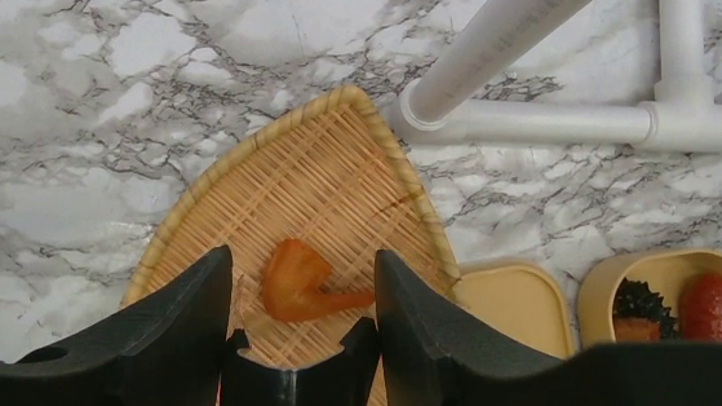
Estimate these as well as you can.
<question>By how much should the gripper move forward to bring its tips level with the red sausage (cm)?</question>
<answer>7.6</answer>
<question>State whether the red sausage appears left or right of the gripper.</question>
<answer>right</answer>
